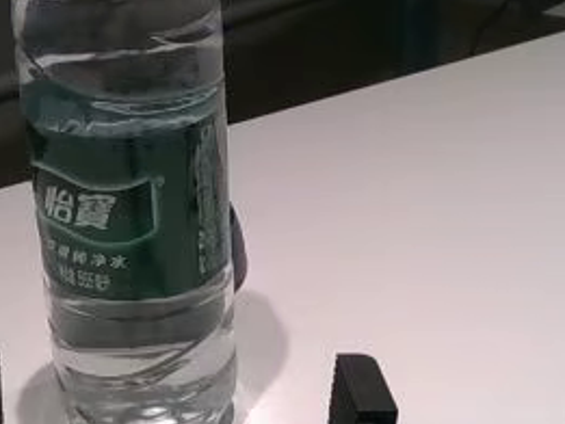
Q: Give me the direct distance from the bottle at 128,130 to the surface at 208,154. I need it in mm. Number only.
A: 28
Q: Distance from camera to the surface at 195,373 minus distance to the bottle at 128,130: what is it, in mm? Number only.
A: 45
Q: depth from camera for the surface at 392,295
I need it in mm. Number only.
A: 382
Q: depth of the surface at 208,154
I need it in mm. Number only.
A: 249
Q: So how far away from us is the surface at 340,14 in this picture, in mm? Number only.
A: 1283
